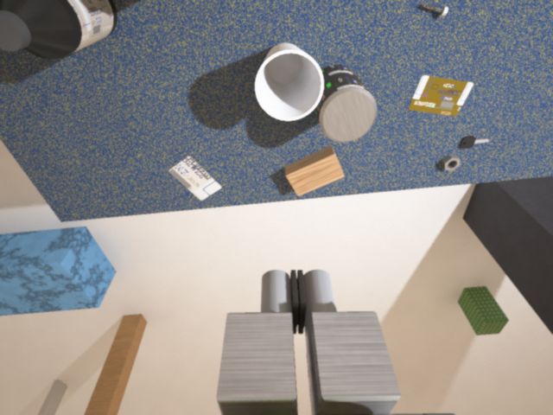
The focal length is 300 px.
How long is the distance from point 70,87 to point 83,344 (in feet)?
7.74

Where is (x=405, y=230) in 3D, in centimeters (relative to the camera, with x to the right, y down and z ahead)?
(66.9, 11.9, 156.6)

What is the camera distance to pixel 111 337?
2.14 m

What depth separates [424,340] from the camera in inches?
91.11

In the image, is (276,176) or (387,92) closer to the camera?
(387,92)

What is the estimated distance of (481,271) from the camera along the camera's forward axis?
5.905ft

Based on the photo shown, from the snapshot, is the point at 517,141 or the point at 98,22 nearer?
the point at 98,22

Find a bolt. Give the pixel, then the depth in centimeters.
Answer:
[441,10], 40.3 centimeters

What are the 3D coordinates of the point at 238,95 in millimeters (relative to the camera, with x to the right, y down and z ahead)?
(-59, -175, 472)

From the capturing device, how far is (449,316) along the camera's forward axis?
2.11m

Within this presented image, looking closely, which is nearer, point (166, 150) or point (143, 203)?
point (166, 150)

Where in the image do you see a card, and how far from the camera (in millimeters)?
(194, 178), 566 millimeters

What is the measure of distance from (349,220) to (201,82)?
118.0cm

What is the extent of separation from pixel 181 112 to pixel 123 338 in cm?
182.6

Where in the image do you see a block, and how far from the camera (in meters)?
(314, 171), 0.529 meters

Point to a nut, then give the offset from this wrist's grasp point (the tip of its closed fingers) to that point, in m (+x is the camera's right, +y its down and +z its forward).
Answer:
(453, 164), offset (0.317, -0.112, 0.425)

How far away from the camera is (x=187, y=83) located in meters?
0.46

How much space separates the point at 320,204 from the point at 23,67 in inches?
46.04

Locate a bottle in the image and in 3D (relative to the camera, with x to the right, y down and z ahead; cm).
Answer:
(54, 25), at (-21.5, -17.6, 29.3)

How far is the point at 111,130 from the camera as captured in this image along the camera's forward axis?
501mm

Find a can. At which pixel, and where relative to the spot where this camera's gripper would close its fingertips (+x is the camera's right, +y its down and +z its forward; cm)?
(345, 105), offset (7.7, -16.0, 24.3)

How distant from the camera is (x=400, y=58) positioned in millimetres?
446

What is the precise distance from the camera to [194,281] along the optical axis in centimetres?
177.5
